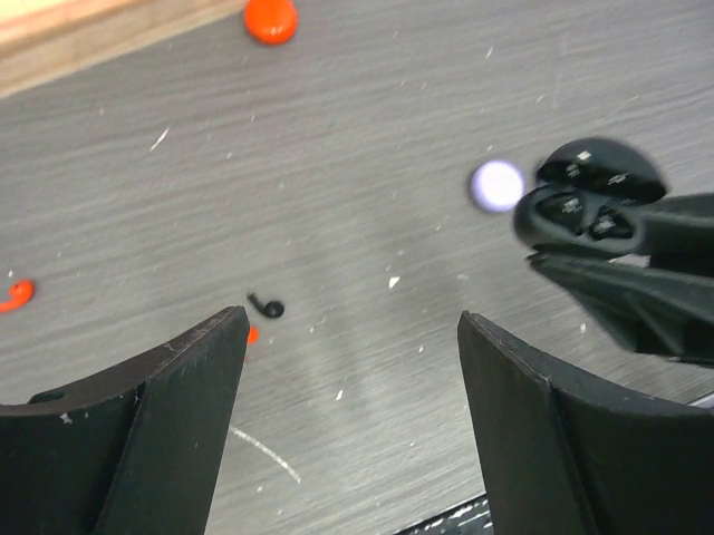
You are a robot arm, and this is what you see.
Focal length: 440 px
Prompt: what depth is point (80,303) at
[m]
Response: Approximately 0.342 metres.

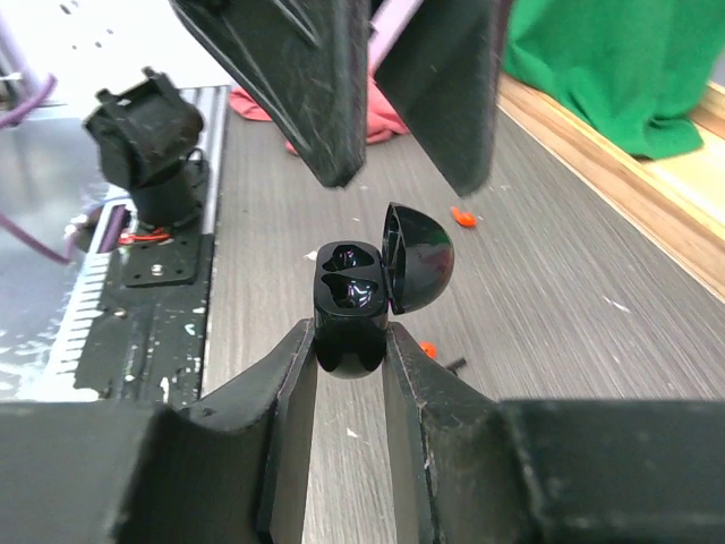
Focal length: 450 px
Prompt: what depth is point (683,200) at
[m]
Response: Approximately 0.423 metres.

